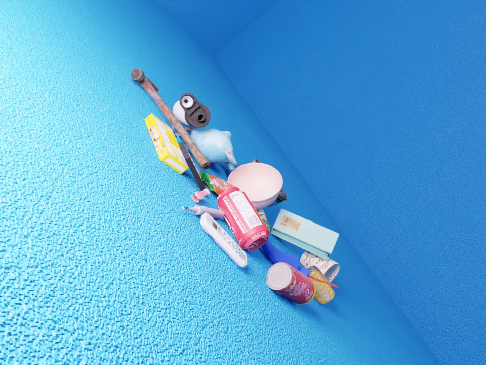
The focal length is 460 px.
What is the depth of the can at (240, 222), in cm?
107.2
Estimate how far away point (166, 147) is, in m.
1.052
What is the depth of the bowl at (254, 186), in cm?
129.4
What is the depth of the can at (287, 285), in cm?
106.2
